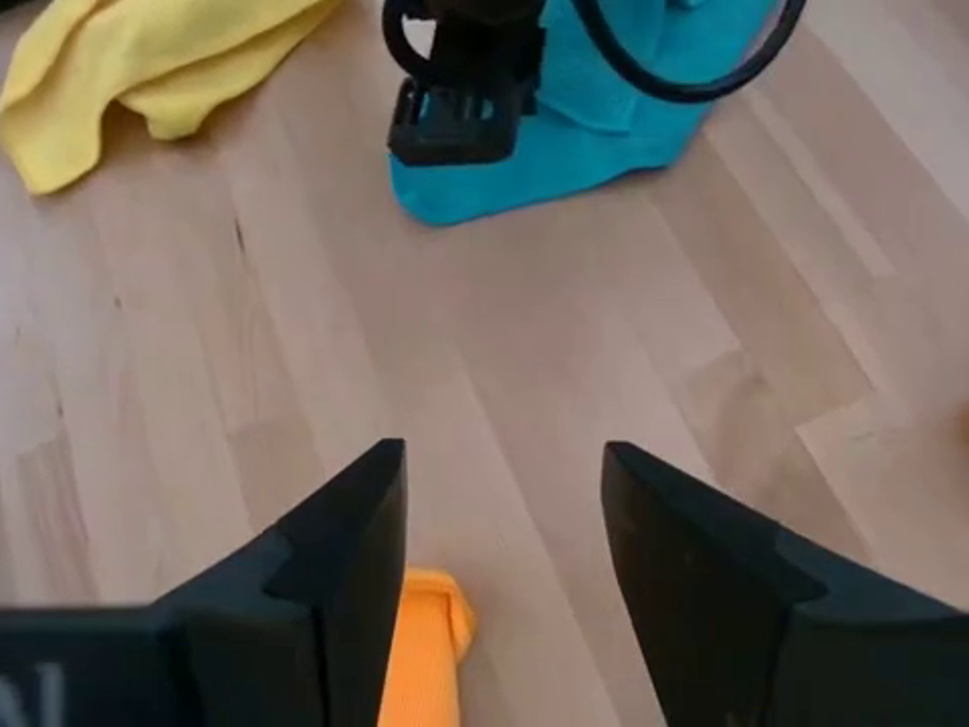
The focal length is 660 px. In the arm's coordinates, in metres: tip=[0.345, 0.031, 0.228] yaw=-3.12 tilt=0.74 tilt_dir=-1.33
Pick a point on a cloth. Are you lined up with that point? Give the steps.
Cloth: at (437, 614)
Spot straight below the gripper: (566, 567)
Offset right in the picture ~ -0.061 m
Offset up in the picture ~ -0.023 m
Picture right, in the arm's axes = (cos(yaw), sin(yaw)) = (cos(-3.12), sin(-3.12)) = (-1.000, -0.022)
Picture up, in the arm's axes = (-sin(yaw), cos(yaw)) = (0.022, -1.000)
Move = offset right * picture right + offset up * picture up = -0.061 * (-1.000, -0.022) + (-0.023) * (0.022, -1.000) = (0.060, 0.024) m
Goal = tip + move = (0.345, 0.031) + (0.060, 0.024) = (0.405, 0.055) m
Distance to move = sqrt(0.060**2 + 0.024**2) = 0.065 m
Lined up (within 0.02 m)? 0.065 >= 0.02, so no
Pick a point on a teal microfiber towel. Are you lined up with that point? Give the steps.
Teal microfiber towel: at (602, 132)
Spot straight below the gripper: (566, 567)
Offset right in the picture ~ 0.036 m
Offset up in the picture ~ 0.255 m
Picture right, in the arm's axes = (cos(yaw), sin(yaw)) = (cos(-3.12), sin(-3.12)) = (-1.000, -0.022)
Picture up, in the arm's axes = (-sin(yaw), cos(yaw)) = (0.022, -1.000)
Move = offset right * picture right + offset up * picture up = 0.036 * (-1.000, -0.022) + 0.255 * (0.022, -1.000) = (-0.030, -0.256) m
Goal = tip + move = (0.345, 0.031) + (-0.030, -0.256) = (0.315, -0.225) m
Distance to move = sqrt((-0.030)**2 + (-0.256)**2) = 0.258 m
Lined up (within 0.02 m)? 0.258 >= 0.02, so no
